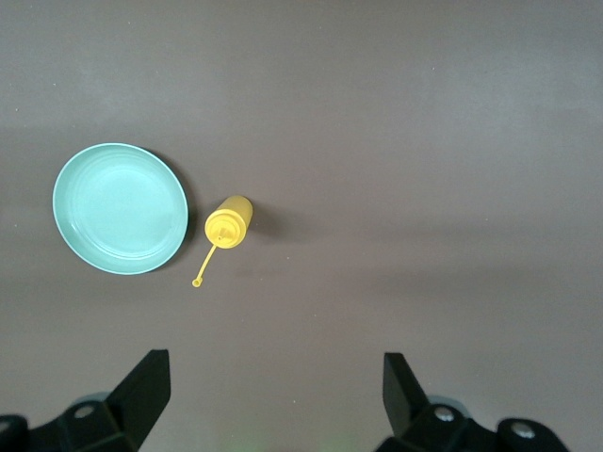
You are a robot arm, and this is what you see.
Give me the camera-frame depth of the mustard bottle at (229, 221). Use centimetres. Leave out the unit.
41.7

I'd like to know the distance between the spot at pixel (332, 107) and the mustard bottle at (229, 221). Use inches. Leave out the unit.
9.4

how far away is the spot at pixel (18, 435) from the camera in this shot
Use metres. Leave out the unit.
0.098

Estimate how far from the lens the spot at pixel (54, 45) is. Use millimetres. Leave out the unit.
508

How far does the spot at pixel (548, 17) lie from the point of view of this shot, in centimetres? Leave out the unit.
50.9

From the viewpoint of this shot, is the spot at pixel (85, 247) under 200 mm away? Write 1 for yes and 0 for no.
0

